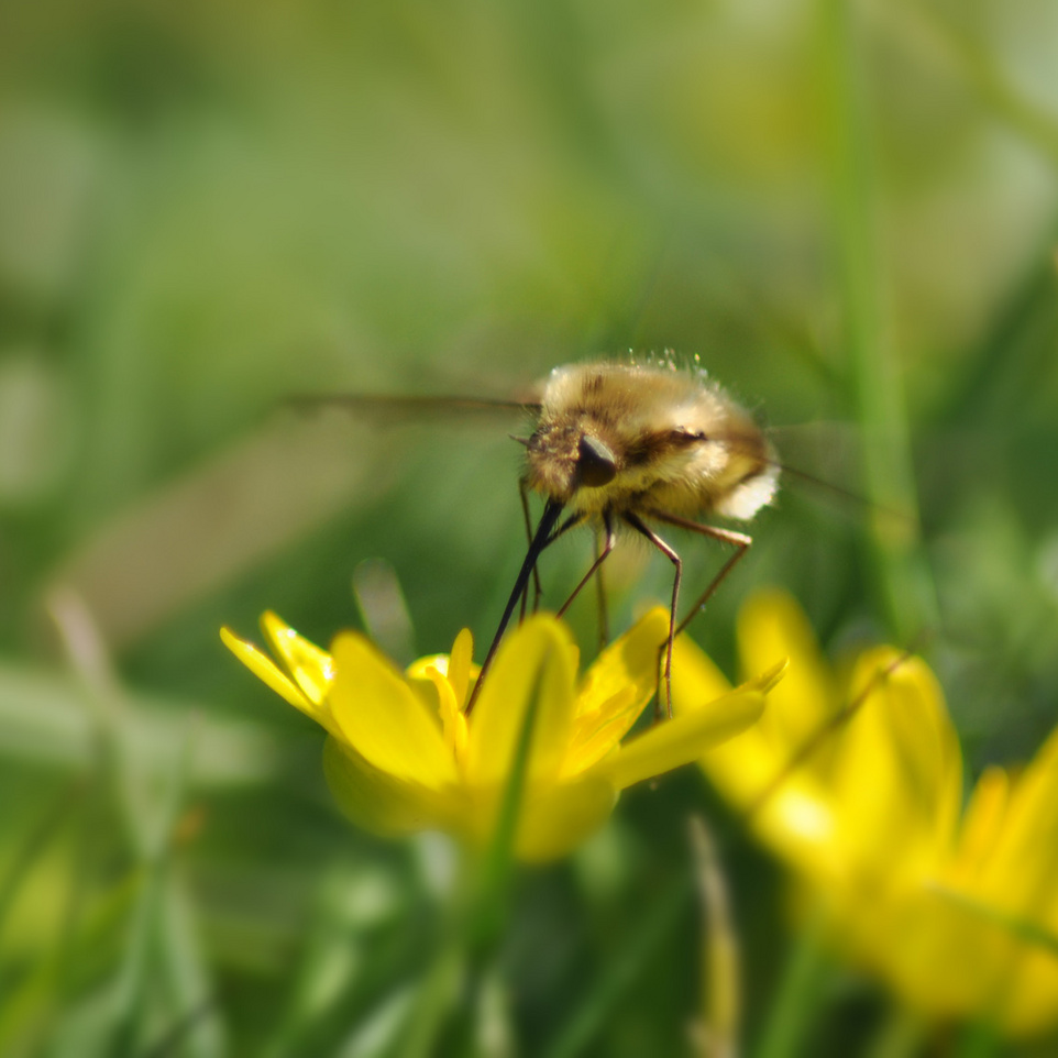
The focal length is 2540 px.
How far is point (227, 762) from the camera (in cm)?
12.1
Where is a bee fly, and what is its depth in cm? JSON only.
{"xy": [634, 470], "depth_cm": 10.1}
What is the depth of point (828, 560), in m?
0.126
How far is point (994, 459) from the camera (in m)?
0.137
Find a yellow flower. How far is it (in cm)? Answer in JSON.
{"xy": [980, 851], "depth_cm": 10.3}
